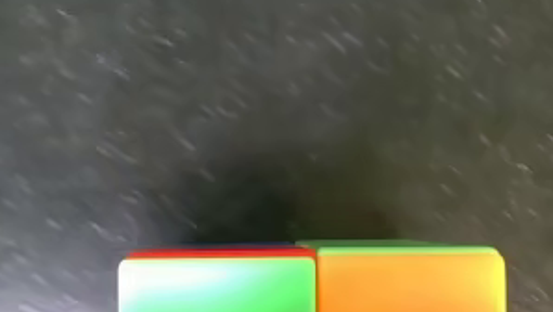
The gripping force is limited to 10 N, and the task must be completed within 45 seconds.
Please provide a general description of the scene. Brightly coloured, block-like pieces sit side by side at the bottom edge of the view, showing green, red and orange faces. Behind them is a dark grey surface covered in pale flecks. The remainder of the view appears empty.
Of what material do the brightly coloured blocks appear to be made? Smooth plastic.
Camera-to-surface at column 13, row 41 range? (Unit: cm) 12.2
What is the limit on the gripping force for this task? 10 N.
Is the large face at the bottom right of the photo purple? No, it is orange.
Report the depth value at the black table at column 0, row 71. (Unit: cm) 12.2
